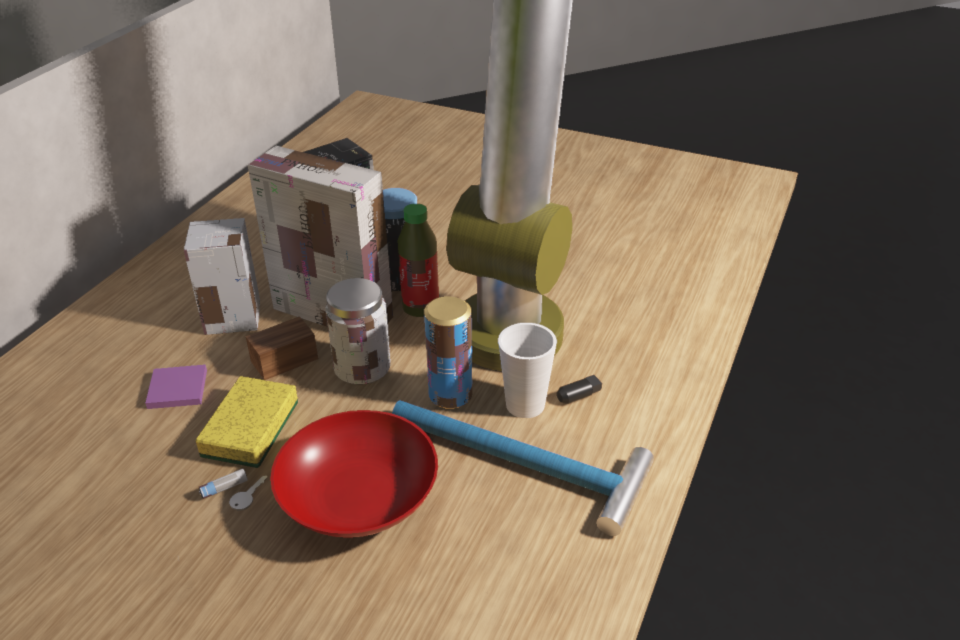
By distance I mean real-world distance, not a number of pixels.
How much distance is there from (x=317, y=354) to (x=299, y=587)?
348 millimetres

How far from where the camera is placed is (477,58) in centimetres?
378.3

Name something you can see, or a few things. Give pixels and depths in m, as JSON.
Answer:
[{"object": "battery", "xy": [222, 483], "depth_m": 0.984}, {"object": "cup", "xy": [526, 371], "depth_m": 1.024}]

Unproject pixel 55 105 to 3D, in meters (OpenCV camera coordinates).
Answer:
(-0.568, -0.287, 1.219)

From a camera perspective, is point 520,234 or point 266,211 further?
point 266,211

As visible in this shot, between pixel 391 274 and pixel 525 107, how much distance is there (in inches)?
14.37

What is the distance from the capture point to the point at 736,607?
73.04 inches

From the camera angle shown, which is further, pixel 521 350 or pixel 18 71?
pixel 18 71

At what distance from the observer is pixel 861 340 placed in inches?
99.70

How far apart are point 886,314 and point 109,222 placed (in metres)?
2.14

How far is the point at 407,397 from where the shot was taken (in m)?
1.11

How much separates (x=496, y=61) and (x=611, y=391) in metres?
0.41

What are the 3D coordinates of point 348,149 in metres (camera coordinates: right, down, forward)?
(-0.178, -0.231, 1.234)

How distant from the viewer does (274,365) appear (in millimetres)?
1132

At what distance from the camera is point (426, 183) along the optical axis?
152.7cm

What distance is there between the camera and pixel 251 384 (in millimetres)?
1088

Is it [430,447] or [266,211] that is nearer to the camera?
[430,447]

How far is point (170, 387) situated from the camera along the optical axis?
1.11 m
